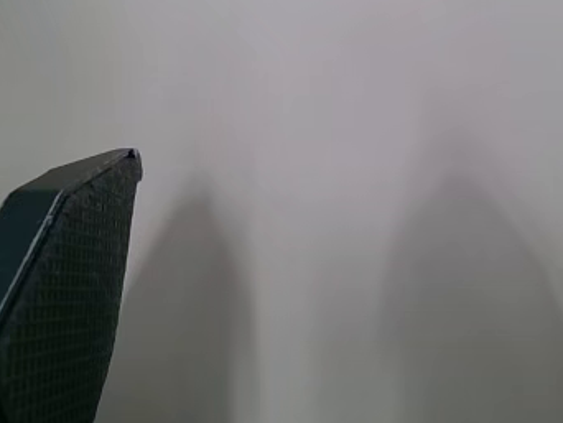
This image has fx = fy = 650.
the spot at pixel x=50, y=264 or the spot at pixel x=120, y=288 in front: the spot at pixel x=50, y=264
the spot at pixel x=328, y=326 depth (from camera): 0.108 meters
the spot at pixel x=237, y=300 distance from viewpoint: 0.110 meters
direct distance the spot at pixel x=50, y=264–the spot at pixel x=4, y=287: 0.006 meters
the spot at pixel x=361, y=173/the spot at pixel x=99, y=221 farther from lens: the spot at pixel x=361, y=173
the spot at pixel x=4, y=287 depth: 0.063 meters
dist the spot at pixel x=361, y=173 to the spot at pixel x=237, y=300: 0.035 meters
